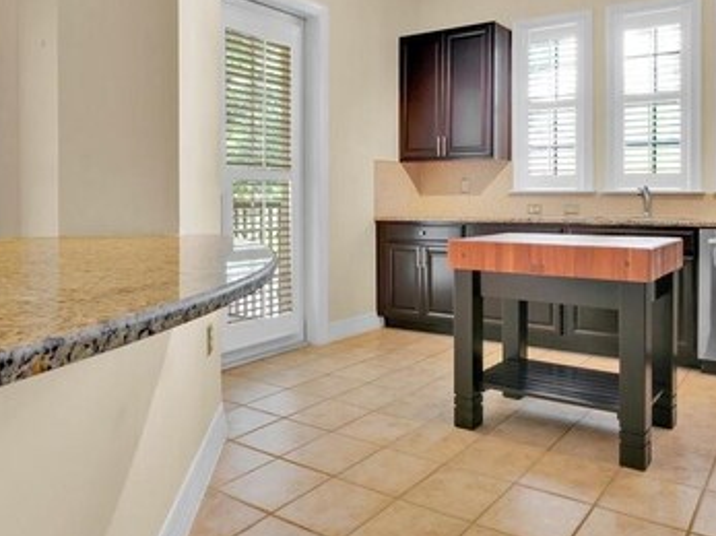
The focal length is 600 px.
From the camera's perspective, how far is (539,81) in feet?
14.7

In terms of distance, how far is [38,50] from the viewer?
3.31m

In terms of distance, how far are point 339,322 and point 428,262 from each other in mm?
801

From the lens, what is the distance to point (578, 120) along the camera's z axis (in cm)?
429

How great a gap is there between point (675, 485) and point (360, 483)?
1.19 m

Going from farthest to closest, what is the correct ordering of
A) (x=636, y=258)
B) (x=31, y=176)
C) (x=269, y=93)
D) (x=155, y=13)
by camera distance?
(x=269, y=93), (x=31, y=176), (x=636, y=258), (x=155, y=13)

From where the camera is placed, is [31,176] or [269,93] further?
[269,93]

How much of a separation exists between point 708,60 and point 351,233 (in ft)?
9.44

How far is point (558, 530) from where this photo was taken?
1987 millimetres

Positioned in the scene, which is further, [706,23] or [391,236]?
[391,236]

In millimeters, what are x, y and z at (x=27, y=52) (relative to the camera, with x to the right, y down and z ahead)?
(-1673, -1138, 3364)

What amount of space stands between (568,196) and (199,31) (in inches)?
122

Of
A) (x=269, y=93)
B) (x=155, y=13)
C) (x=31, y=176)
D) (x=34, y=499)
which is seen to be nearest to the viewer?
(x=34, y=499)

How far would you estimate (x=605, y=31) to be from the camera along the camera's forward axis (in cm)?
410

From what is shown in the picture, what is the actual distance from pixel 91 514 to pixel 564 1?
4.40 metres

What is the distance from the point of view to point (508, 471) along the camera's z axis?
242 cm

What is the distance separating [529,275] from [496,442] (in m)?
0.75

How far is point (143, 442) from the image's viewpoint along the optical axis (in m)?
1.73

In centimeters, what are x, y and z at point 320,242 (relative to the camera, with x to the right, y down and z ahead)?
(-24, -20, 450)

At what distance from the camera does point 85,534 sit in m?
1.36

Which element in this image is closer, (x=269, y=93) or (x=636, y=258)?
(x=636, y=258)

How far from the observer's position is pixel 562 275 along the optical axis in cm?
247

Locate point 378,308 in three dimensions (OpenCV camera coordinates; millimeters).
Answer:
(201, 309, 5023)
